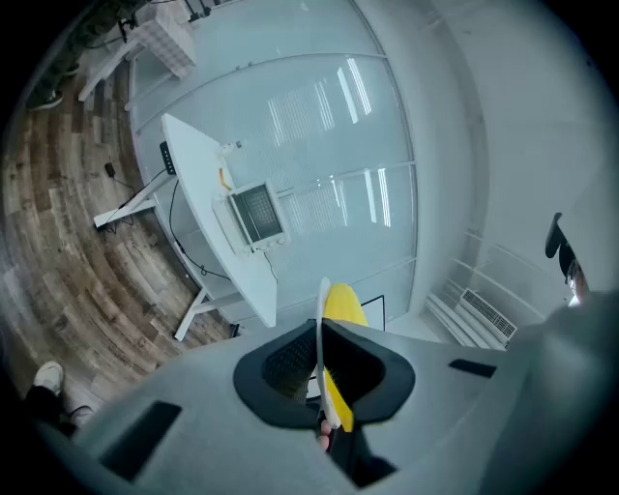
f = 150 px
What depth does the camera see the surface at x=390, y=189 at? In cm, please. It's roughly 121.0 centimeters from the lens.
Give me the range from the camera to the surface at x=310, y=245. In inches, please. Roughly 51.0 inches.
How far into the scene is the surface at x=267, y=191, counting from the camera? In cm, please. It's roughly 82.7 centimeters from the lens.
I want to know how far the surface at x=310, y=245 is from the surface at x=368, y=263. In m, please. ~0.671 meters
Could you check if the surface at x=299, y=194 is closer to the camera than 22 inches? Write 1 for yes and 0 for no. 0
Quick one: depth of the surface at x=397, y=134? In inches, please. Looks like 39.5 inches.
